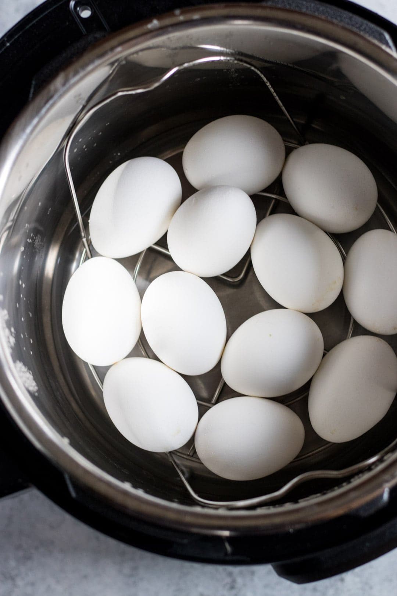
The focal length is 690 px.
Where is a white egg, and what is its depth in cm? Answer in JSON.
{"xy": [248, 437], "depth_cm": 35.3}
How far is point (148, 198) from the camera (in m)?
0.360
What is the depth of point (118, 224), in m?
0.360
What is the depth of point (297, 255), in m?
0.361
